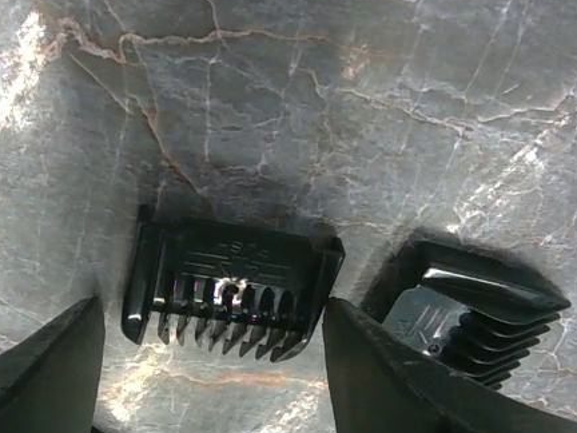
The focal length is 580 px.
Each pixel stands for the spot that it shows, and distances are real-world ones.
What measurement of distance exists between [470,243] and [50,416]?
10.8cm

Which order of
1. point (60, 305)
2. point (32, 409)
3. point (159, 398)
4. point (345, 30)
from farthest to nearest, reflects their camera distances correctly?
point (159, 398), point (60, 305), point (345, 30), point (32, 409)

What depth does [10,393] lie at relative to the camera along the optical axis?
0.08m

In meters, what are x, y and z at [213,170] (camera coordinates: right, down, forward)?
(-0.017, -0.010, 0.131)

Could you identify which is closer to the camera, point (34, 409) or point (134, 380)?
point (34, 409)

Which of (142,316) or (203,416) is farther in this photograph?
(203,416)

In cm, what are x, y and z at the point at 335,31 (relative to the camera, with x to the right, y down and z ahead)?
(0.9, -3.7, 11.8)

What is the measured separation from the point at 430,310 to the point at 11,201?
0.11 meters

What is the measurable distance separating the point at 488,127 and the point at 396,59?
0.03 metres

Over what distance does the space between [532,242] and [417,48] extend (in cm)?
6.2

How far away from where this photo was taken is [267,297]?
13.9 cm

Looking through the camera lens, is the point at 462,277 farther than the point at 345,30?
Yes

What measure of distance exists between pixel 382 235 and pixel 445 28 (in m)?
0.05

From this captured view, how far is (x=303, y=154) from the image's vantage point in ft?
0.43

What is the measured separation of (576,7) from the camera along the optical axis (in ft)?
0.41

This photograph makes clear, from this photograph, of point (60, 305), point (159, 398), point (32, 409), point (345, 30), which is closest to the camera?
point (32, 409)

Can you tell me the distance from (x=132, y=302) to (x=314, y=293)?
0.04 metres

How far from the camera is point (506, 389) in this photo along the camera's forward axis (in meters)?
0.18

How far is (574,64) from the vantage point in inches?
5.11

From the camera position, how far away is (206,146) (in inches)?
5.01

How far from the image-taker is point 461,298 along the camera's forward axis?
14.6cm

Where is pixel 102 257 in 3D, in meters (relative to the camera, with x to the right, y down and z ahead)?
(-0.046, 0.010, 0.139)

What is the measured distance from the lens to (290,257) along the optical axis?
13.6 cm
